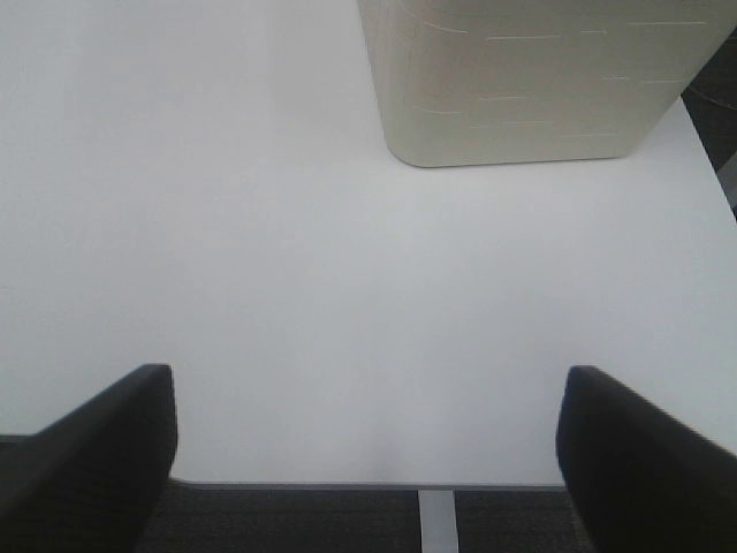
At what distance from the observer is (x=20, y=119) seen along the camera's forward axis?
45.4 centimetres

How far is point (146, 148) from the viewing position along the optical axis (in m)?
0.45

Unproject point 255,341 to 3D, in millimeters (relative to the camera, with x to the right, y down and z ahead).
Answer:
(-72, 54, 365)

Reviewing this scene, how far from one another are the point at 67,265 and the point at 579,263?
13.80 inches

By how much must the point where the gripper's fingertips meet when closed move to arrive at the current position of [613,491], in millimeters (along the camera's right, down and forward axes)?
(42, 9, -21)

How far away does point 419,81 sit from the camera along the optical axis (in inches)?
14.42

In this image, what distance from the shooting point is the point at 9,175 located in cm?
42.5

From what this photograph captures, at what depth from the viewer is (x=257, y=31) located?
52.6 cm

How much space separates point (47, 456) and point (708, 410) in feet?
1.23

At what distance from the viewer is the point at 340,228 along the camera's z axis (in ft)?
1.36

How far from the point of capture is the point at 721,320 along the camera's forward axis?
388 millimetres

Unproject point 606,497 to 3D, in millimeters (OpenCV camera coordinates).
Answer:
(42, 42, 102)

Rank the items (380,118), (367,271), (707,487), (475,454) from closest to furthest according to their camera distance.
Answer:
(707,487) → (475,454) → (367,271) → (380,118)

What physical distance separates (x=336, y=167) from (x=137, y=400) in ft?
1.17

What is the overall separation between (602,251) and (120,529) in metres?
0.38

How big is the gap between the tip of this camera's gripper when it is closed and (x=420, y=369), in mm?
245

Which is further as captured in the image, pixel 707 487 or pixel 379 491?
pixel 379 491

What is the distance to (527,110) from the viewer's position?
1.289ft

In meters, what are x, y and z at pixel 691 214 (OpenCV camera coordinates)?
(0.241, -0.031, 0.435)

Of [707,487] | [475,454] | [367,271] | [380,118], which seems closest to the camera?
[707,487]

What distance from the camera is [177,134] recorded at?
454 mm

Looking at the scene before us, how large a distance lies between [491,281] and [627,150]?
0.16m

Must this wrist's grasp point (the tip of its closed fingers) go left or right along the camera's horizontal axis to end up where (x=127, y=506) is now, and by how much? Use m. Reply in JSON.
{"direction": "left", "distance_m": 0.041}

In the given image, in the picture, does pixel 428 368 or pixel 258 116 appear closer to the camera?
pixel 428 368

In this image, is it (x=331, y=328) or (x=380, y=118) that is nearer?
(x=331, y=328)

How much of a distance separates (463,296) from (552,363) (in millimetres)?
70

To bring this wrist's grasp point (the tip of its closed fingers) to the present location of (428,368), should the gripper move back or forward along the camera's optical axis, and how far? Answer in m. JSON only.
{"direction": "forward", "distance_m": 0.240}
